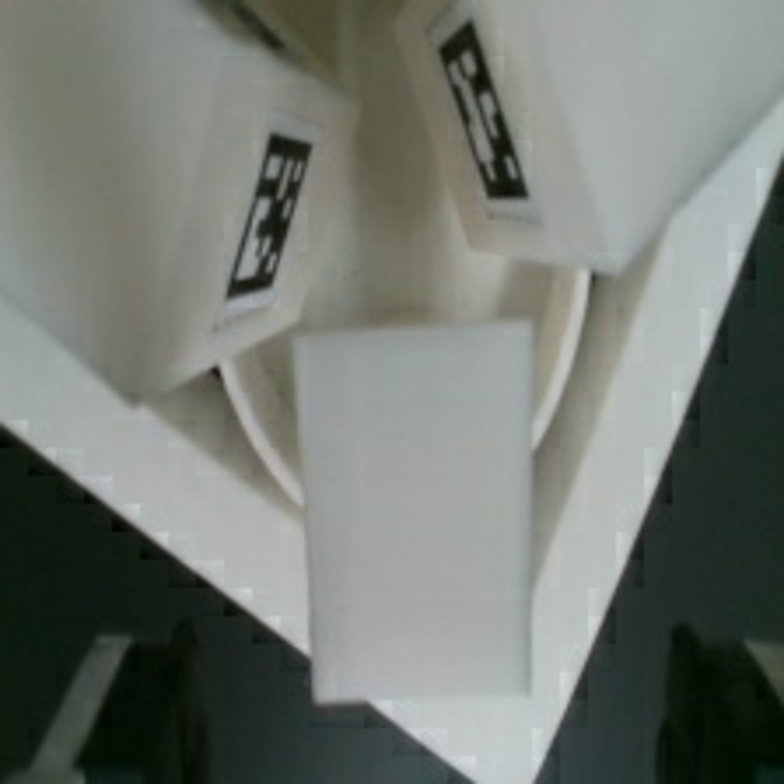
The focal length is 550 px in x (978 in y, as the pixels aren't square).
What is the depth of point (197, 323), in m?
0.094
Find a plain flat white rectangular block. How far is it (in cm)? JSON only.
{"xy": [428, 509], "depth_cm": 8.3}
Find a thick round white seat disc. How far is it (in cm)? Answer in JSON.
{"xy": [253, 414], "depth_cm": 14.4}
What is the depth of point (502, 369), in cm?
8.0
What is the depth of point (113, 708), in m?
0.069
